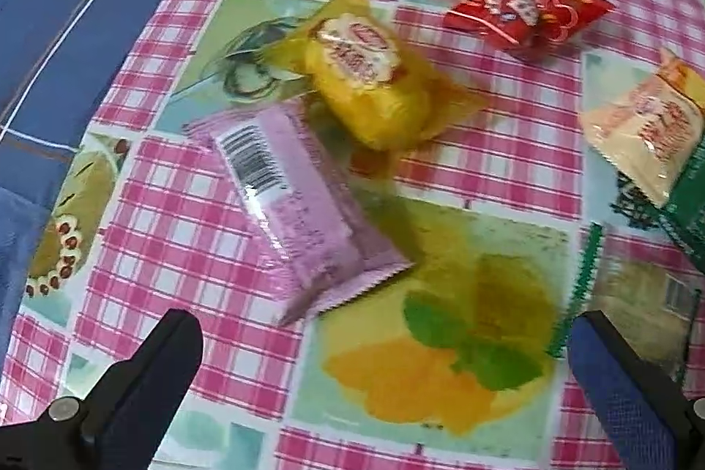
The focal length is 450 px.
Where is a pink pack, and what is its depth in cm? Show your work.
Location: (301, 204)
Opposite edges: (255, 109), (349, 299)
Size in pixels = √((349 - 255)² + (299 - 109)²) = 212 px
Real size ≈ 9.5 cm
Distance = focal length × real size / size in pixels = 450 × 9.5 / 212 = 20.2 cm
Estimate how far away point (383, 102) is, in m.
0.201
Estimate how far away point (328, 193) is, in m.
0.188
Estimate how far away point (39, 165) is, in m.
0.233
